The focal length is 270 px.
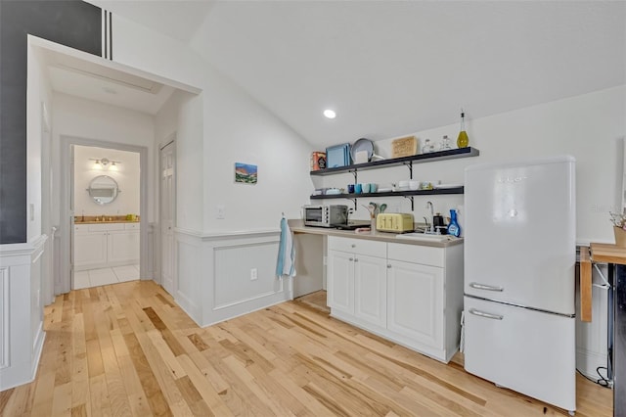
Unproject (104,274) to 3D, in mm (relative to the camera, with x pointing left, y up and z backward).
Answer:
(3599, -1138, -4605)

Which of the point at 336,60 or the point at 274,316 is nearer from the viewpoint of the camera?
the point at 336,60

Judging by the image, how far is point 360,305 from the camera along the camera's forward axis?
101 inches

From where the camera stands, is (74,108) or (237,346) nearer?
(237,346)

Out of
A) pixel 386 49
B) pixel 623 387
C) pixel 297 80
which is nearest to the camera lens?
pixel 623 387

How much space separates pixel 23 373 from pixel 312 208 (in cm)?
269

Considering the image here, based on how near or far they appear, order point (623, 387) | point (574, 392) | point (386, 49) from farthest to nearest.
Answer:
point (386, 49) → point (574, 392) → point (623, 387)

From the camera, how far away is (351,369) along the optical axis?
76.7 inches

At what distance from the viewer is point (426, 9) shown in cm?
170

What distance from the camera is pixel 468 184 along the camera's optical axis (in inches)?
75.8

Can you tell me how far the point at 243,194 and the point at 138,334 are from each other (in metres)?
1.64

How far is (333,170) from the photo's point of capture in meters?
3.40

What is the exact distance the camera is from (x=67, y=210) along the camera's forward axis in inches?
140

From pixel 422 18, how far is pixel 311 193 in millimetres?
2291

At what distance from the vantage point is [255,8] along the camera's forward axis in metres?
2.03

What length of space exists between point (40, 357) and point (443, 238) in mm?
3326

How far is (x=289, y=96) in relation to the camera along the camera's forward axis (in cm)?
284

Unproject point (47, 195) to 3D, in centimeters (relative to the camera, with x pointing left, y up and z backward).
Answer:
(300, 15, -302)

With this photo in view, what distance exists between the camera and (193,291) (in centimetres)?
287

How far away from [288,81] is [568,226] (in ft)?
8.05

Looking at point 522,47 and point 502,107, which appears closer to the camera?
point 522,47

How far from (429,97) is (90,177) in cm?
620

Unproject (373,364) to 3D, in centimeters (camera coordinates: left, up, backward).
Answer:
(-45, -117, -201)
